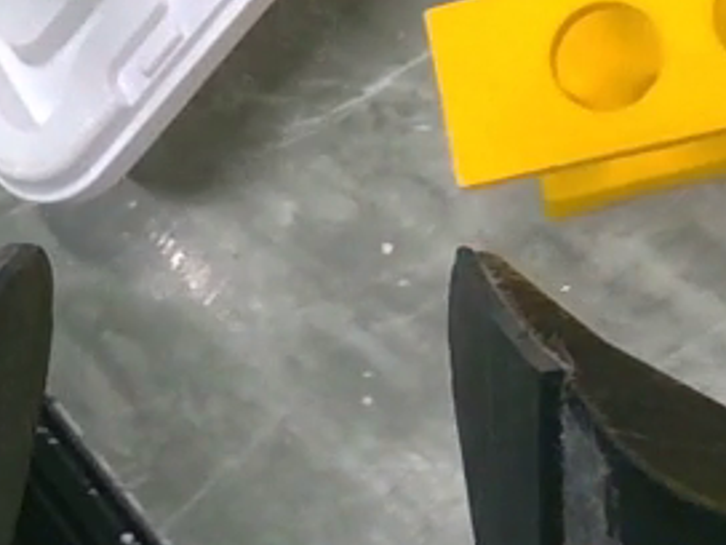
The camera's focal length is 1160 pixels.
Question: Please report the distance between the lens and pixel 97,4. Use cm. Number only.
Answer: 31.9

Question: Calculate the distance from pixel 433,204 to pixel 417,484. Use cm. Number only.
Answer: 8.0

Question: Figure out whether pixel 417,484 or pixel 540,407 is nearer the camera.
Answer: pixel 540,407

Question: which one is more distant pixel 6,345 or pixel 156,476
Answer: pixel 156,476

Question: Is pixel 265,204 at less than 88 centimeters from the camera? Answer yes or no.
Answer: Yes.

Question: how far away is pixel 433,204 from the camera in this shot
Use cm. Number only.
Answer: 33.7

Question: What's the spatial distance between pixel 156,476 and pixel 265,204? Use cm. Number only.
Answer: 9.4

